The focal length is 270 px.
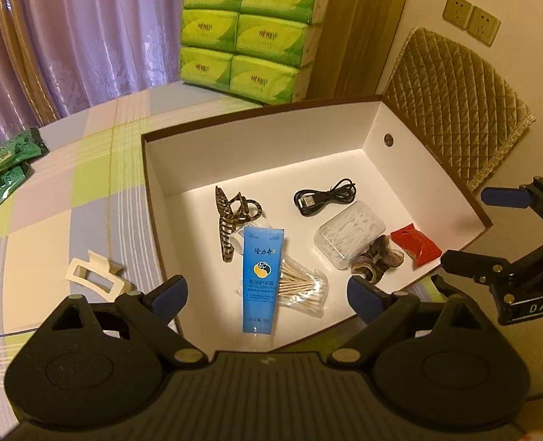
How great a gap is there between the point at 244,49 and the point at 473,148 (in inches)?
22.96

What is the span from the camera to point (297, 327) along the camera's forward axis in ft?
0.923

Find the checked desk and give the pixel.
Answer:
(74, 186)

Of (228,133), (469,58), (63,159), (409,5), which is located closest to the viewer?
(228,133)

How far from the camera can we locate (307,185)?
391 mm

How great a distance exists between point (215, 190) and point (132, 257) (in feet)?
0.479

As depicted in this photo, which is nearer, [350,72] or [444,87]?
[444,87]

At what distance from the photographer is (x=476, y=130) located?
49.7 centimetres

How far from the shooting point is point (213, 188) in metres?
0.371

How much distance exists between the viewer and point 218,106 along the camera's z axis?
0.483 m

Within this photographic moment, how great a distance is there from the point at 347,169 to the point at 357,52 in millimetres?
508

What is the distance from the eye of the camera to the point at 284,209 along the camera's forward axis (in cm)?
36.4

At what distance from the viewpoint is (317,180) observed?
398 mm

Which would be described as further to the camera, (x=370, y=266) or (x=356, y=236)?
(x=356, y=236)

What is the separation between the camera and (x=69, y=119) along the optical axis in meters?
0.441

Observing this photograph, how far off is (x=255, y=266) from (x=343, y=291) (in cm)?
11.2

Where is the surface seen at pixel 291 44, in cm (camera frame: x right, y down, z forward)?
(3.5, -29.4, 38.1)

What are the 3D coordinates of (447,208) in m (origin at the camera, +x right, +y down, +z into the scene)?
(0.232, -0.015, 0.302)
